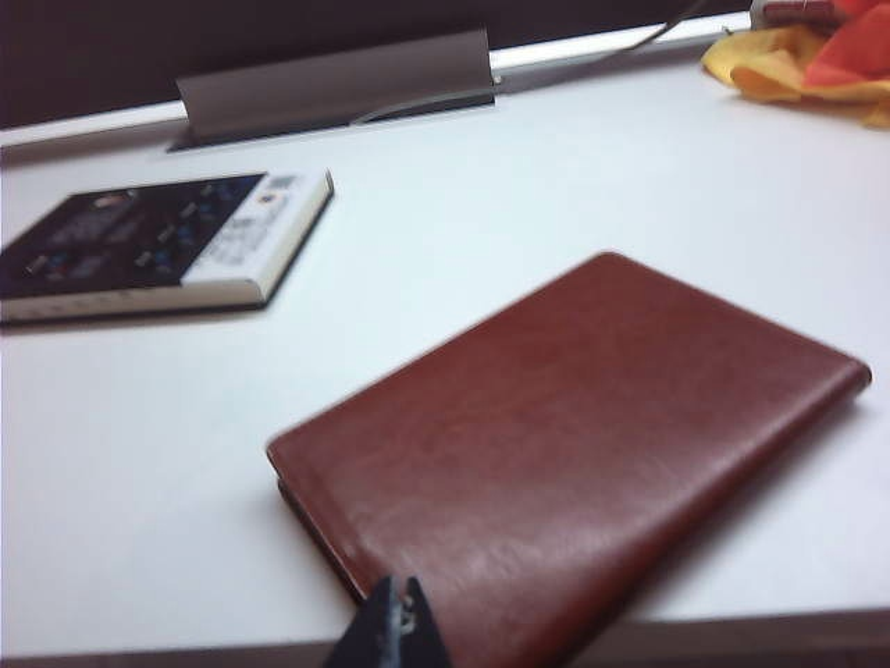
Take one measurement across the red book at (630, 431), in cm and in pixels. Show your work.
True span ≈ 21.6 cm
Edge pixels: (350, 591), (800, 335)
Span in the image = √((800 - 350)² + (591 - 335)²) = 518 px
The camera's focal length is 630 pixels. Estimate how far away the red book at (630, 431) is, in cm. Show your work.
Depth = focal length · true span / span in the image = 630 · 21.6 / 518 = 26.3 cm
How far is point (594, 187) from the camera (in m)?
0.48
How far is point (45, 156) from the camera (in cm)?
77.3
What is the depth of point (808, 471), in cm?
24.9
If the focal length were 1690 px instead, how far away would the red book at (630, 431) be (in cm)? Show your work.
Depth = focal length · true span / span in the image = 1690 · 21.6 / 518 = 70.5 cm
